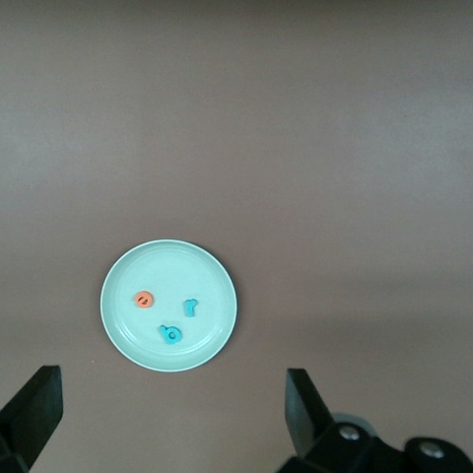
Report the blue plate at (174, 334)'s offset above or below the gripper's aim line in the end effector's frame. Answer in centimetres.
13.1 centimeters down
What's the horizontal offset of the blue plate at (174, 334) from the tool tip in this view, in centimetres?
2.7 centimeters left
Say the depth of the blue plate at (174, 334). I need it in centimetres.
~57.1 centimeters
